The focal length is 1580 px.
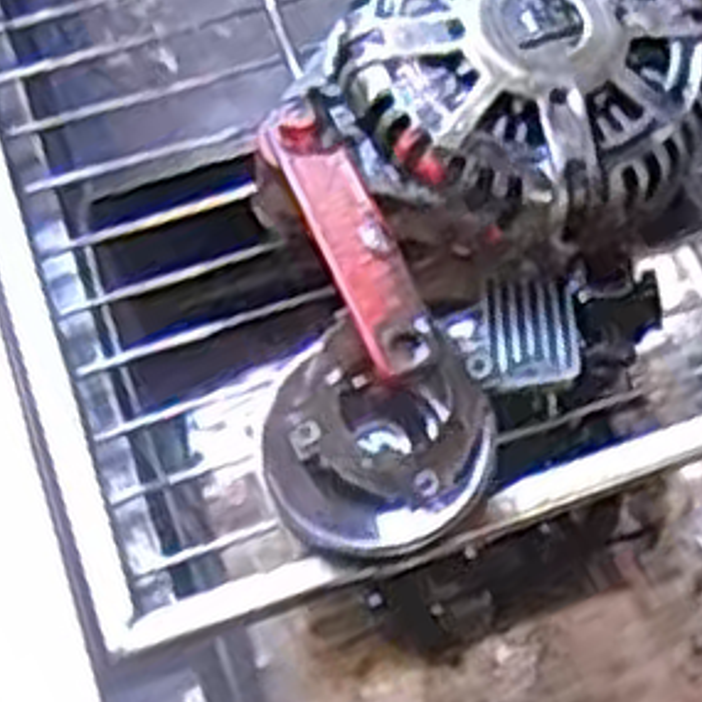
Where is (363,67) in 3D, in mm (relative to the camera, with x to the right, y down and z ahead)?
(4, -95, 529)

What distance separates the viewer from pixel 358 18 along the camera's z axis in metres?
0.54

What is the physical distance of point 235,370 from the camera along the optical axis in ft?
1.83

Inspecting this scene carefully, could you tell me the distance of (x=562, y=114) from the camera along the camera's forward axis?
1.723ft

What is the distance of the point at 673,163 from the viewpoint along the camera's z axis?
53.2cm

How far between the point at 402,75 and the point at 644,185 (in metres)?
0.09

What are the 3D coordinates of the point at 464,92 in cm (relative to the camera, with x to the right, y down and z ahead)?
(3.8, -8.7, 52.7)

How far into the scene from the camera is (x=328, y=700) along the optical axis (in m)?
0.70

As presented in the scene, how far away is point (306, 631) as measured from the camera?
2.315ft

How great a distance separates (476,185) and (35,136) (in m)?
0.18

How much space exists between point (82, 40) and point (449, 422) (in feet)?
0.73

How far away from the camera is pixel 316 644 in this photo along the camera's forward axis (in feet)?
2.31

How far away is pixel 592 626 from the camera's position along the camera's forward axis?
0.69 meters

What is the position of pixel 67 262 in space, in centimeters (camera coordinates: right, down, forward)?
(-10.2, -3.3, 59.1)

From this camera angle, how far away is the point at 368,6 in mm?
538

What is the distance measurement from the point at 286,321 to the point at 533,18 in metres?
0.14
